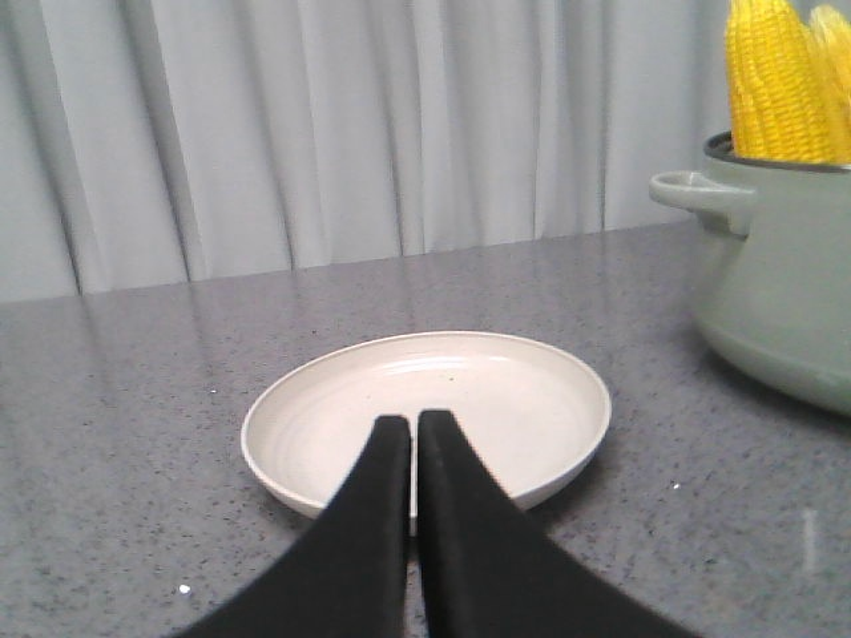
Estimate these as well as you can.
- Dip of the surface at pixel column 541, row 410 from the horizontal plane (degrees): 16°
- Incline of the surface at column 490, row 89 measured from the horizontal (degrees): 88°
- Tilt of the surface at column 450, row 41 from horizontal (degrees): 87°
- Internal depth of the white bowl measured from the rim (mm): 21 mm
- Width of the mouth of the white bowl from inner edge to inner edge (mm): 185 mm
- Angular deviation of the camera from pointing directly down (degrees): 70°
